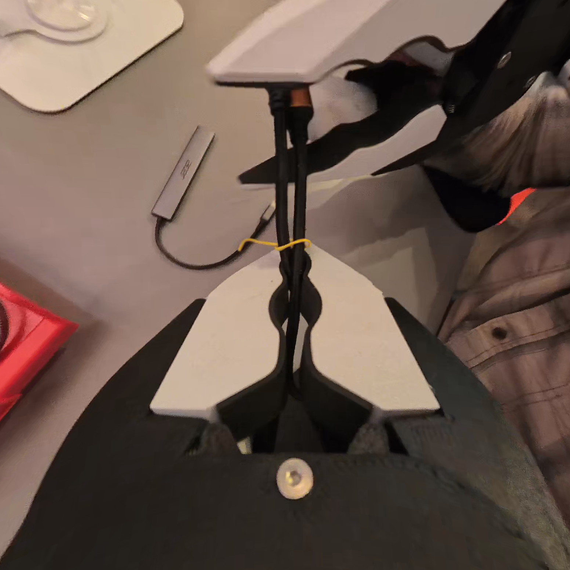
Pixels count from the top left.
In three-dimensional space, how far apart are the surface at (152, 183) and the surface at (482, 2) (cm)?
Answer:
31.3 centimeters.
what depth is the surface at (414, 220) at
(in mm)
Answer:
403 millimeters.
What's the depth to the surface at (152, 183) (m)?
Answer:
0.322 meters.
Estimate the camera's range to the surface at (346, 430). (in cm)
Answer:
7.1 centimeters.
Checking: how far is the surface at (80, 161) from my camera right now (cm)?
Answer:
30.7 centimeters.
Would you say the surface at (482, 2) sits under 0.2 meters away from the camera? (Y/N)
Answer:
Y.
